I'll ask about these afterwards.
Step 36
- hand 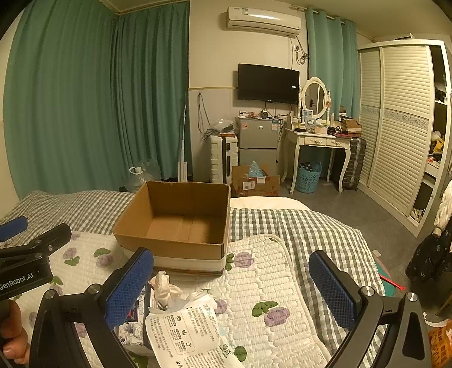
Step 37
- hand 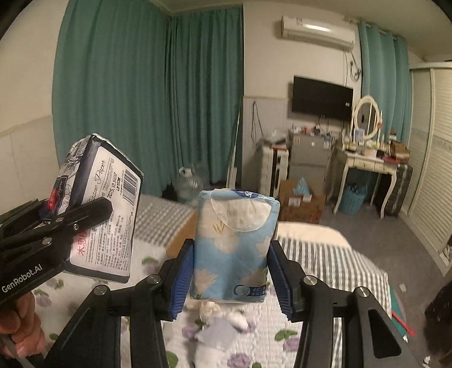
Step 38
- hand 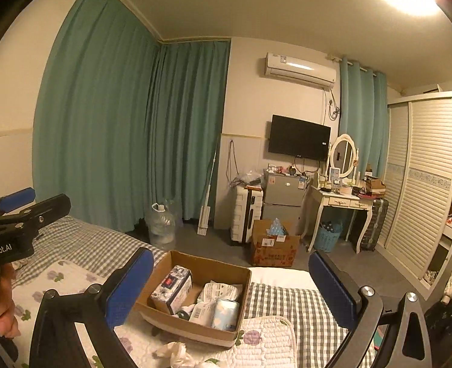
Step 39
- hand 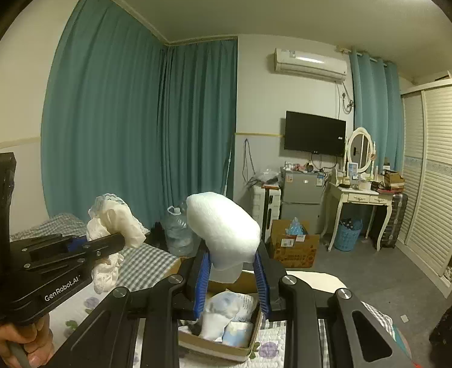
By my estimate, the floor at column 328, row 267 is 141.9 centimeters from the camera.
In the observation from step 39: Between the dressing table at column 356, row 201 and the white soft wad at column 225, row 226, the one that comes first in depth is the white soft wad.
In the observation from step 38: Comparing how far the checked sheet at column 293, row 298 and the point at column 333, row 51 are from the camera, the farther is the point at column 333, row 51.
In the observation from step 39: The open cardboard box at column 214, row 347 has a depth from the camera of 22.5 centimeters.
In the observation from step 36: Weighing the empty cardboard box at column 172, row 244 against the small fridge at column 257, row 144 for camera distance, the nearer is the empty cardboard box.
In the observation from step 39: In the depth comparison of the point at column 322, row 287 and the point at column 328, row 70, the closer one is the point at column 322, row 287.
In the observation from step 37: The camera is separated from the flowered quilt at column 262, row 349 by 24.8 centimeters.
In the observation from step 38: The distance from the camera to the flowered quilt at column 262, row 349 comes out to 27.7 centimeters.
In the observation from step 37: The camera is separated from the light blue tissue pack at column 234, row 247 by 9.9 centimeters.
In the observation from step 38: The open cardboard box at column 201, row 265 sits 43.2 centimeters from the camera.
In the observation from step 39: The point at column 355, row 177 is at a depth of 171.2 centimeters.
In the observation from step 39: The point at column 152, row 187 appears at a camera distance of 199.8 centimeters.
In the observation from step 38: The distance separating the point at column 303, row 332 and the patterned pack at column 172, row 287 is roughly 32.5 centimeters.
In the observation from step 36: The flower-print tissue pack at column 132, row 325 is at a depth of 20.5 centimeters.
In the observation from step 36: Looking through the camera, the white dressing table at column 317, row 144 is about 177.1 centimeters away.
